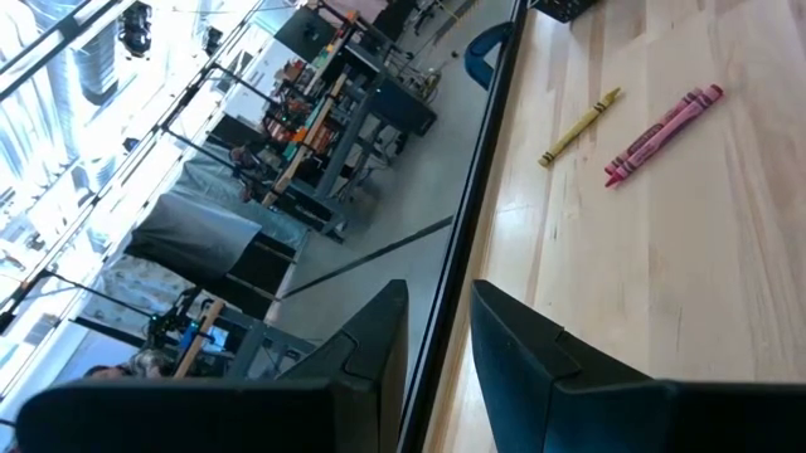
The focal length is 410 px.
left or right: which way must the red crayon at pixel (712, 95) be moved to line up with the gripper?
left
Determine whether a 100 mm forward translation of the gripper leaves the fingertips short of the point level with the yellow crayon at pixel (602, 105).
yes
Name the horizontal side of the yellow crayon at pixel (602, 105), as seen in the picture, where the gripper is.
left
